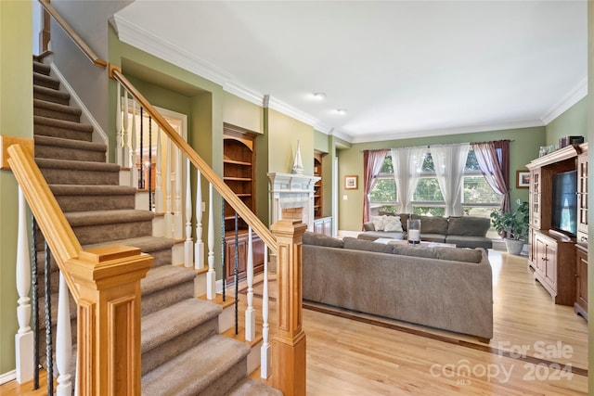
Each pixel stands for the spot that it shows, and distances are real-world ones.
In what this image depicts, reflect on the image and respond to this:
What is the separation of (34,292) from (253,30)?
104 inches

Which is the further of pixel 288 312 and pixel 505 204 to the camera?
pixel 505 204

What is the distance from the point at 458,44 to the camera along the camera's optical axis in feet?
9.89

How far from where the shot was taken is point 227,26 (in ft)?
9.00

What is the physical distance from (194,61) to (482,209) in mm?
6719

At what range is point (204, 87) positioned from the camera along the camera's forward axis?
361cm

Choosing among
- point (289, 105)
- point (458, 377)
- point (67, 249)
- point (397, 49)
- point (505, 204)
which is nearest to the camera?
point (67, 249)

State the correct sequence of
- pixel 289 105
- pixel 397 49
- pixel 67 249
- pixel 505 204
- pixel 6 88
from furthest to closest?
pixel 505 204
pixel 289 105
pixel 397 49
pixel 6 88
pixel 67 249

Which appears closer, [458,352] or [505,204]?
[458,352]

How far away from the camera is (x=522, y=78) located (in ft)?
13.0

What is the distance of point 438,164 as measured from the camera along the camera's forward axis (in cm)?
711

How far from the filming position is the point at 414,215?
21.8ft

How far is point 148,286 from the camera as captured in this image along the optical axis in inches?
71.7

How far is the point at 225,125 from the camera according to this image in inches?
169

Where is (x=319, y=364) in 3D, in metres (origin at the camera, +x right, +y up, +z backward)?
(0.18, -1.34, -2.33)

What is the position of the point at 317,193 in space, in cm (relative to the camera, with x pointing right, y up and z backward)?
(54, 12, -742)

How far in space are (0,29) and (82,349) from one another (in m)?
1.65

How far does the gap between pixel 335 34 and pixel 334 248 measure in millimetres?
2261

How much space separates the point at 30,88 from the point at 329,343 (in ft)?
9.17

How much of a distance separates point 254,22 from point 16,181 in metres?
2.21

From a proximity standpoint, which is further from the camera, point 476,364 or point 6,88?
point 476,364

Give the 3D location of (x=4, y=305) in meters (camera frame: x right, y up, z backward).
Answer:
(-1.43, -0.53, -1.41)

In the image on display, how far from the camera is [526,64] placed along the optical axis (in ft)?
11.5
